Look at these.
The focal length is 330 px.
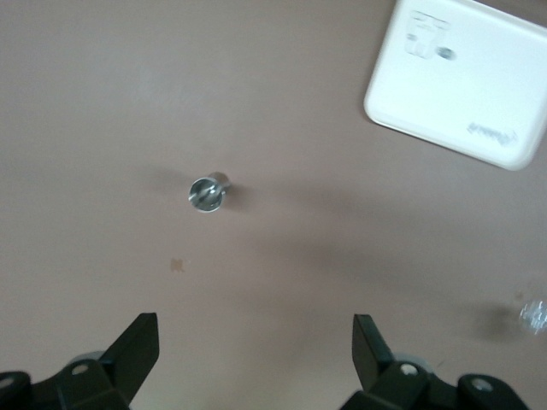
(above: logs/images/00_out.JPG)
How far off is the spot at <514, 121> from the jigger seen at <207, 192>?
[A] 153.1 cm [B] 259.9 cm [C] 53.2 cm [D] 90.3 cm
C
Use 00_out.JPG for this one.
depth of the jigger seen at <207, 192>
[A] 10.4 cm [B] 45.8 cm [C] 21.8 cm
B
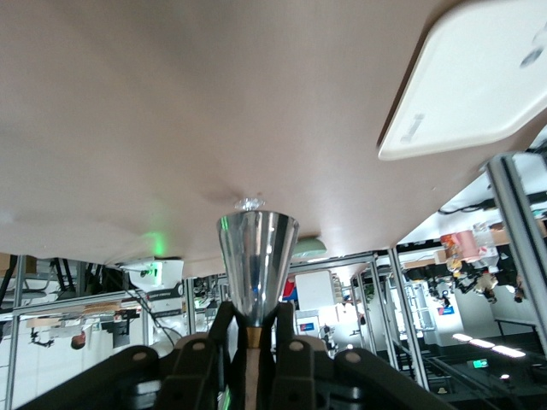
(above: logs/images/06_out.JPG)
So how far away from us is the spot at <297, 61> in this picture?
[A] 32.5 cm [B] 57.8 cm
A
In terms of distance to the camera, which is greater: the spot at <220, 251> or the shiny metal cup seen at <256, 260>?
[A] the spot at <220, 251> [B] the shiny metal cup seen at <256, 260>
A
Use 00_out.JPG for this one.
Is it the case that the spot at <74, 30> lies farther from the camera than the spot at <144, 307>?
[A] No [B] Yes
A
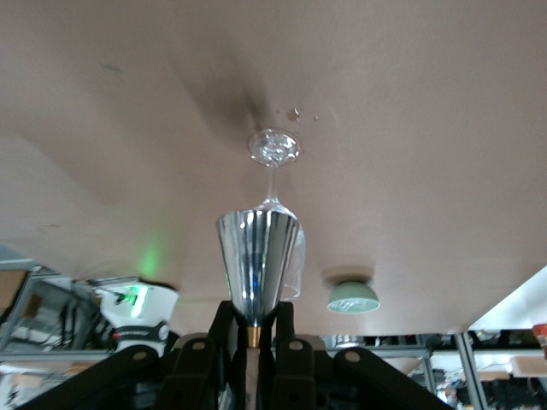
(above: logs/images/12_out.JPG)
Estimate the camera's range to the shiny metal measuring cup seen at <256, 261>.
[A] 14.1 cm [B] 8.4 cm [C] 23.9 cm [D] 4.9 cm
A
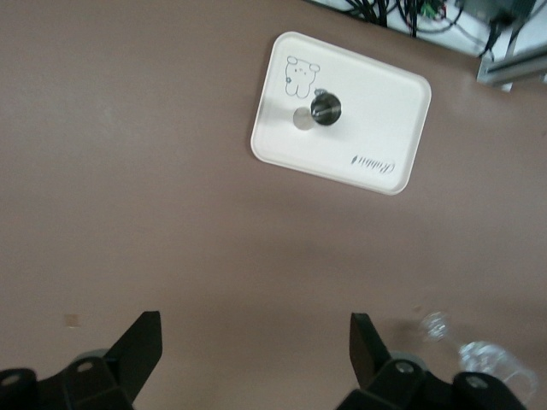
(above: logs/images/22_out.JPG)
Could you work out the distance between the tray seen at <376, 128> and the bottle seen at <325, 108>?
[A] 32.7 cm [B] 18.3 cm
B
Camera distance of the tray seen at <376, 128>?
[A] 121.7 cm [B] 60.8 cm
B
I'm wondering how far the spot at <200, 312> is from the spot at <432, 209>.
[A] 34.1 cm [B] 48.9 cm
B
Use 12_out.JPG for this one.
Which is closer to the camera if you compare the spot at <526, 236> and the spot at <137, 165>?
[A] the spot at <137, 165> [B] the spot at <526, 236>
A
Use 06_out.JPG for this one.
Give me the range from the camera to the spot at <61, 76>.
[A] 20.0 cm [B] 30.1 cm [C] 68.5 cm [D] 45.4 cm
B
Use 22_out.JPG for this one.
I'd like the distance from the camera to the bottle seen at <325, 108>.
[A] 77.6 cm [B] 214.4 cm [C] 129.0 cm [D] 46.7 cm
D
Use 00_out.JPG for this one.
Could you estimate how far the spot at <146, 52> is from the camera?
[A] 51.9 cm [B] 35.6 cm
A
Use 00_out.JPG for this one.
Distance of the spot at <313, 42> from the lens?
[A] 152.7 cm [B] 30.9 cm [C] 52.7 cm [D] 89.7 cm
C
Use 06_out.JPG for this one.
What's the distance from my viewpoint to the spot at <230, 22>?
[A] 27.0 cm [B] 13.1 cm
A
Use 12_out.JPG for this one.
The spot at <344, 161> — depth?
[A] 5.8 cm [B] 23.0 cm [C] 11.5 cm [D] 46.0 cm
D
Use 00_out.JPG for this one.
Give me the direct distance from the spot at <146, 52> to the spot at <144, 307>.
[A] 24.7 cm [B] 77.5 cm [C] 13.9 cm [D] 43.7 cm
D
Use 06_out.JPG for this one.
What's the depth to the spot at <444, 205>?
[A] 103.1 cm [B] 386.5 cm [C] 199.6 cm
A
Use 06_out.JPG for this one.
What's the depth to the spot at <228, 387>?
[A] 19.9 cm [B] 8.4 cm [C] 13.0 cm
C
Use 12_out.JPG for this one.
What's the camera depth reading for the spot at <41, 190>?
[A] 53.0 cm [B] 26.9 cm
A
